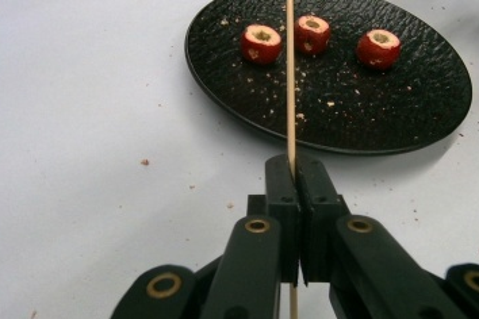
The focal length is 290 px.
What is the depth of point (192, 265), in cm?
13.7
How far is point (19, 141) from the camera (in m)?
0.170
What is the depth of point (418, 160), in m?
0.189
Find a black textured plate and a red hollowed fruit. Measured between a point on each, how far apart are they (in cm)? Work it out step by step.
Black textured plate: pixel (371, 112), depth ≈ 19.5 cm
Red hollowed fruit: pixel (378, 50), depth ≈ 21.5 cm
Difference across the image ≈ 5.1 cm
Depth difference = 21.5 - 19.5 = 2.0 cm
Total distance = √(difference across the image² + depth difference²) = √(5.1² + 2.0²) = 5.5 cm
